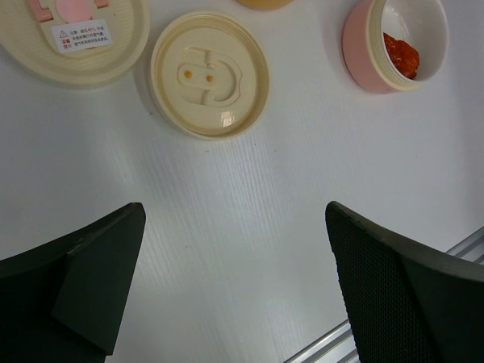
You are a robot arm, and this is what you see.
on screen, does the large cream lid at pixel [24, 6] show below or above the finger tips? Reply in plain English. The large cream lid at pixel [24, 6] appears above the finger tips in the photo.
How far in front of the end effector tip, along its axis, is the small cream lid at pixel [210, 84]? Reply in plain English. Still 0.169 metres.
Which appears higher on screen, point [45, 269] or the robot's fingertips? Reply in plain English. The robot's fingertips are higher in the shot.
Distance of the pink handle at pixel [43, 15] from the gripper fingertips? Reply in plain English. 0.206 metres away.
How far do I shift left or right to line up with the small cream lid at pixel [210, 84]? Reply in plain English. About 0.021 metres to the left.
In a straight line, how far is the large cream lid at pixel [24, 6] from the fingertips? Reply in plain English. Distance is 0.217 metres.
